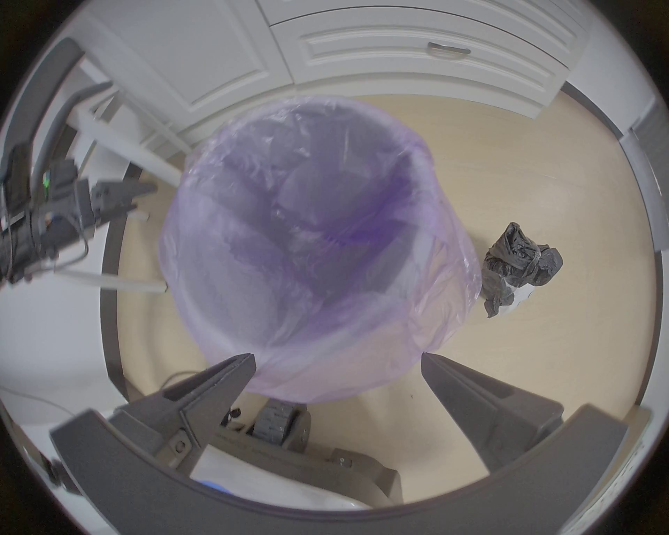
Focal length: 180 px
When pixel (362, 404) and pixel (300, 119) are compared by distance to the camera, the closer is pixel (300, 119).
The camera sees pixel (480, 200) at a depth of 0.309 meters.
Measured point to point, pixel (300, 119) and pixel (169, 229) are 0.163 meters apart.
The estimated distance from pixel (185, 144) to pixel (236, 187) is 0.615 meters.
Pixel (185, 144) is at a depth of 0.451 meters.
